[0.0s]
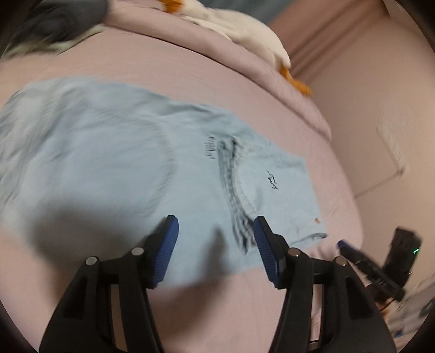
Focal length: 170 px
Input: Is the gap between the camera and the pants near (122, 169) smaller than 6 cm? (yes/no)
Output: no
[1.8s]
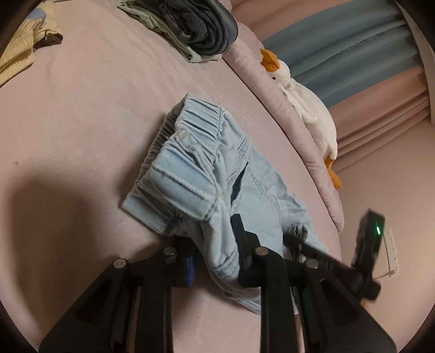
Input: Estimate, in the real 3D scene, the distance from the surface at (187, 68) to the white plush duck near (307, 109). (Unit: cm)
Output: ~64.3 cm
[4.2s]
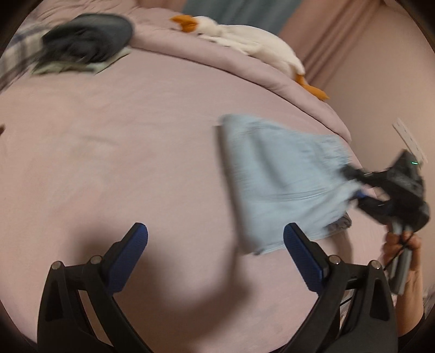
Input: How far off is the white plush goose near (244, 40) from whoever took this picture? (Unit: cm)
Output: ~53.1 cm
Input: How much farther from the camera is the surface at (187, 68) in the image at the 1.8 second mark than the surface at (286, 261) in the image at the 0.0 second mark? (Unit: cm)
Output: 14.4 cm
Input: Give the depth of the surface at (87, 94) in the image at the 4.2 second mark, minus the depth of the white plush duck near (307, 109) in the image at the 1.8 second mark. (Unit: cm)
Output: -45.5 cm
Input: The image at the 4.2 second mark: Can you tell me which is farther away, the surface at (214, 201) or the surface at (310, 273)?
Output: the surface at (214, 201)
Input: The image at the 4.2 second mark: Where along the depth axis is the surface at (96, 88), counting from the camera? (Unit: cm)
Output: ~20.0 cm
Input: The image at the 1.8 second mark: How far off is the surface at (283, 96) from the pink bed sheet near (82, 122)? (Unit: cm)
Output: ~58.8 cm
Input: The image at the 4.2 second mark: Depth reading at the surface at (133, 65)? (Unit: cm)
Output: ~28.7 cm
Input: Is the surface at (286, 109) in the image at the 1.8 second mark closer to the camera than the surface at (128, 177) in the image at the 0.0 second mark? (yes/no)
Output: no
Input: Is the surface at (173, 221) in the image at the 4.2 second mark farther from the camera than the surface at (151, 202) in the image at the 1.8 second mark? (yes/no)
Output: yes
